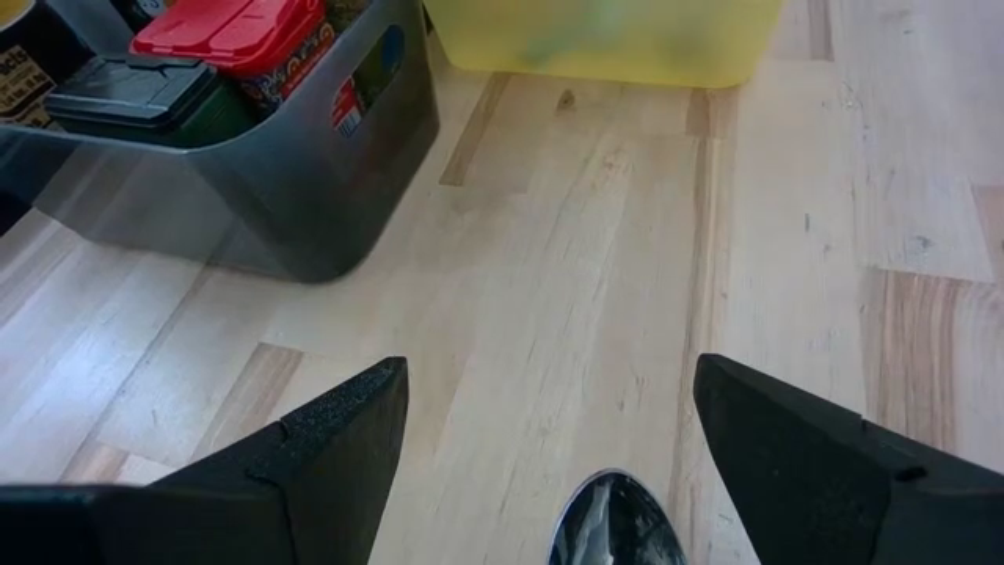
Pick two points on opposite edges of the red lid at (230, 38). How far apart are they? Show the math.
True span ≈ 6.3 cm
Opposite edges: (135, 38), (305, 38)
Span in the image = 305 − 135 = 170 px
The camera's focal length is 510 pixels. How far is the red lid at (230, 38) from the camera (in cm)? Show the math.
Depth = focal length × true span ÷ span in the image = 510 × 6.3 ÷ 170 = 18.9 cm
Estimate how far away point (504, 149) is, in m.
0.248
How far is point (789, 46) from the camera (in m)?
0.263
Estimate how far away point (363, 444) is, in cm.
8.2
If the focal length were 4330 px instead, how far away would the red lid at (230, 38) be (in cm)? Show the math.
Depth = focal length × true span ÷ span in the image = 4330 × 6.3 ÷ 170 = 160.5 cm
